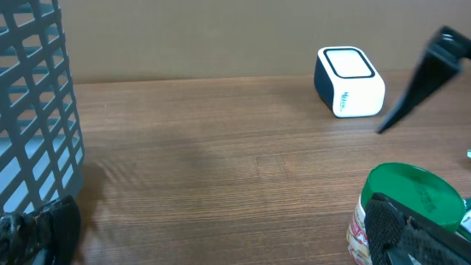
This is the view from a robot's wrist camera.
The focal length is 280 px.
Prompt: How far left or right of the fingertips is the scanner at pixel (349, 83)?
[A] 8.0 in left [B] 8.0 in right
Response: B

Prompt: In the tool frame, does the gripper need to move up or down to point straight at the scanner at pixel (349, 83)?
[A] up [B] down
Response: B

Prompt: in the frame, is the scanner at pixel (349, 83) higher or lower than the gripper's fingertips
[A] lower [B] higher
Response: B

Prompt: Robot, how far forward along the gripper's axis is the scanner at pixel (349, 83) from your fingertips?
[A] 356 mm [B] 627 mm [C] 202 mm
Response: A

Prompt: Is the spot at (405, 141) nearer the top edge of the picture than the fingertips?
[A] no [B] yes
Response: B

